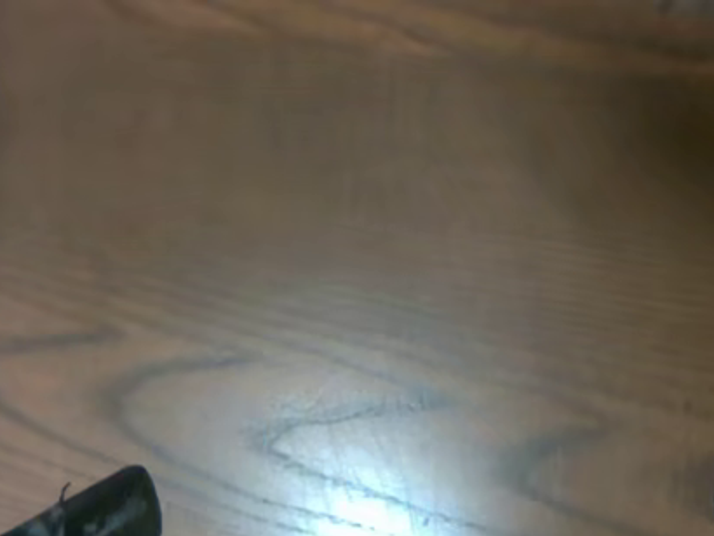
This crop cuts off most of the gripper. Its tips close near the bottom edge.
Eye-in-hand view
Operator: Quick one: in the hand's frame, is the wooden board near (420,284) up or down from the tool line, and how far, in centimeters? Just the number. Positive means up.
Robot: -4.3
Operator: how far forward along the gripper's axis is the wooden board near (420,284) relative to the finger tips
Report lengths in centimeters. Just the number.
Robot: 21.2
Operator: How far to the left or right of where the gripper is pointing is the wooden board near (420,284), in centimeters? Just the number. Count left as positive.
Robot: 0.4
